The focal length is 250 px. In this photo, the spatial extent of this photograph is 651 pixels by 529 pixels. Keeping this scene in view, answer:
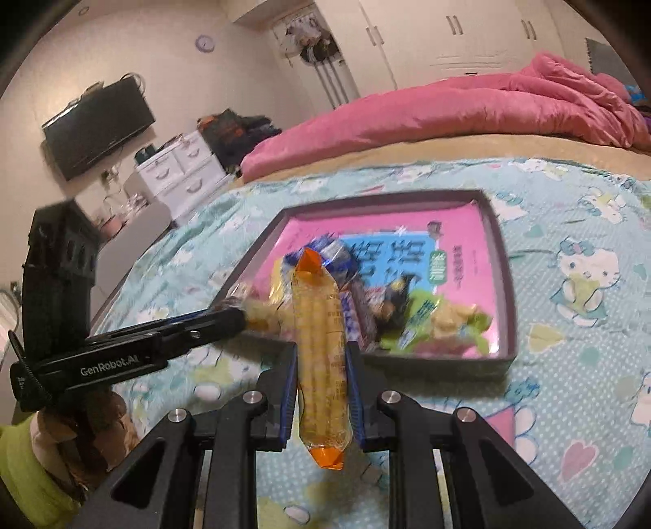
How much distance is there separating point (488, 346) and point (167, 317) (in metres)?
0.427

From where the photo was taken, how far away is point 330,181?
0.474 m

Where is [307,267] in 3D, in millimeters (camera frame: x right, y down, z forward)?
(-8, -9, 125)

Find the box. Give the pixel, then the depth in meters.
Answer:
(507,285), 0.163 meters

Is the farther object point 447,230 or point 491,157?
point 491,157

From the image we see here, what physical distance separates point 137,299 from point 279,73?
3389 mm

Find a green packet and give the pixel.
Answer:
[423,322]

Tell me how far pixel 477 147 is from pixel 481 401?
492mm

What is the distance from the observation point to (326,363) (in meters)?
0.101

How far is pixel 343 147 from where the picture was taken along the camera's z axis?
56.5 centimetres

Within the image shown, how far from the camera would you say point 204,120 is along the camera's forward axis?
1.520m

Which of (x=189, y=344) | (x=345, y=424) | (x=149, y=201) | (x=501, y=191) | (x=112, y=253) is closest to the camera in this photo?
(x=345, y=424)

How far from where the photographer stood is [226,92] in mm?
1746

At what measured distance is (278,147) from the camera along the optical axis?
68.7 cm

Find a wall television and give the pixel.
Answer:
(98, 126)

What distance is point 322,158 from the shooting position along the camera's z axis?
23.48 inches

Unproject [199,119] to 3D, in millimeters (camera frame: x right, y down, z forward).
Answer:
(-1007, -1354, 1524)

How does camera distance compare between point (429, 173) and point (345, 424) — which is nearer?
point (345, 424)

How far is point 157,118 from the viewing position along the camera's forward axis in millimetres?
1234

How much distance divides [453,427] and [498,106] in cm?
72.1
